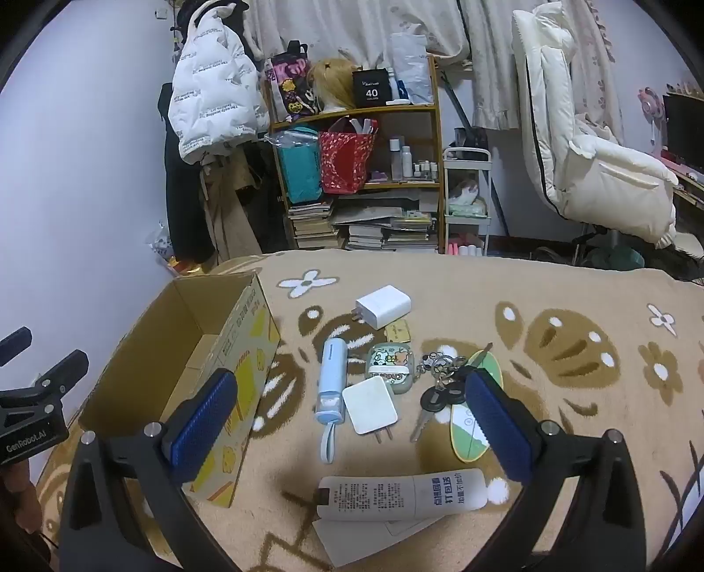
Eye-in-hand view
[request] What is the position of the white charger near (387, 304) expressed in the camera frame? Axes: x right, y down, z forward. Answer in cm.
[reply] (4.9, 1.8, 37.1)
